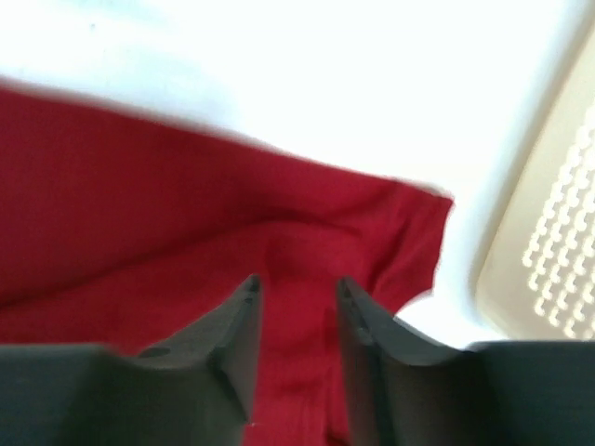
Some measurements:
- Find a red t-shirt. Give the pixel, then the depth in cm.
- (140, 205), 19.8 centimetres
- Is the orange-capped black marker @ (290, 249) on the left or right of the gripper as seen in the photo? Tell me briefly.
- This photo doesn't show any orange-capped black marker.
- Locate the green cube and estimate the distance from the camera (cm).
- There isn't a green cube in this view.
